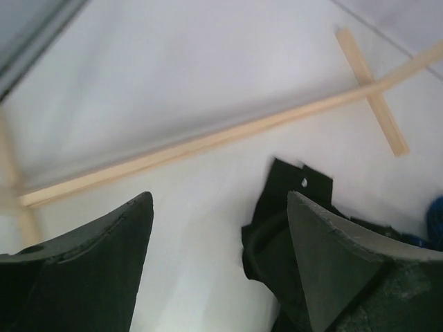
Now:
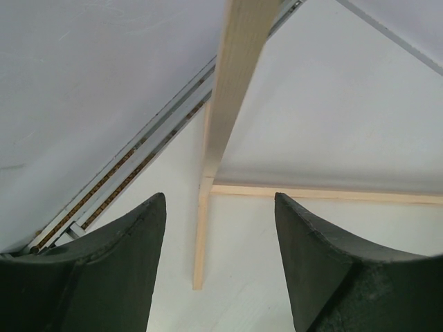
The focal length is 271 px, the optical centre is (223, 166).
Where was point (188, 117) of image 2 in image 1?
[59, 30]
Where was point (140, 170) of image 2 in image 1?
[6, 94]
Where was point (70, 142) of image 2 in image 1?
out of view
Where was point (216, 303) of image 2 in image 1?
hidden
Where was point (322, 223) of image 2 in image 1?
on the gripper
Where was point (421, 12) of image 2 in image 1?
out of view
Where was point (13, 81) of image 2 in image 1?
out of view
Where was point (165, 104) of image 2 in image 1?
[25, 21]
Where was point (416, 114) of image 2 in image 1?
[294, 14]
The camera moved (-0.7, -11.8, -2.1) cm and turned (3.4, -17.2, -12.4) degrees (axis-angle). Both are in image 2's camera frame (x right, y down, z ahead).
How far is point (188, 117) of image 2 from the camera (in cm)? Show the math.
Match in image 1: (59, 30)
Lens distortion: small
Without the rotation = (59, 30) rotated by (-3.4, 17.2, 12.4) degrees = (184, 43)
Shift in y = 43 − 117 = -74 px
Pixels from centre = 43 − 166 = -123 px
Depth = (focal length × move down − pixels from centre × move ahead) / shift = (271 × (-11.8) − (-123) × (-2.1)) / (-74) = (-3197.8 − 258.3) / (-74) = -3456.1 / (-74) = 46.7 cm
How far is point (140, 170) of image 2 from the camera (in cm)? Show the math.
Match in image 1: (6, 94)
Lens distortion: small
Without the rotation = (6, 94) rotated by (-3.4, 17.2, 12.4) degrees = (132, 91)
Shift in y = 91 − 170 = -79 px
Pixels from centre = 91 − 166 = -75 px
Depth = (focal length × move down − pixels from centre × move ahead) / shift = (271 × (-11.8) − (-75) × (-2.1)) / (-79) = (-3197.8 − 157.5) / (-79) = -3355.3 / (-79) = 42.5 cm
